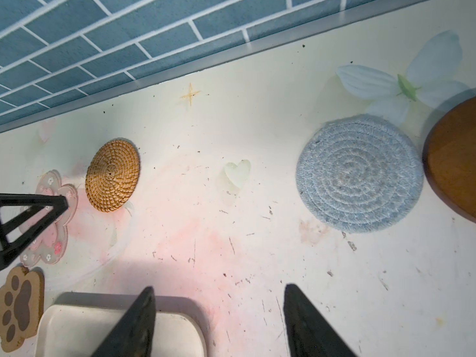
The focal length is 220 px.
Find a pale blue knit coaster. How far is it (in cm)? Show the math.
Location: (359, 172)
Endpoints: (322, 221), (398, 128)
Span in the image = sqrt((398 - 322)**2 + (221 - 128)**2) = 120 px
Physical span ~ 11.1 cm
Distance = focal length * physical span / span in the image = 220 * 11.1 / 120 = 20.4 cm
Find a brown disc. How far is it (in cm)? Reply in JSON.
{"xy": [113, 171], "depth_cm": 34.5}
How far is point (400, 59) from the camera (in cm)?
22.9
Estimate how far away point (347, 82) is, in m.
0.244
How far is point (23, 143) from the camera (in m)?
0.475
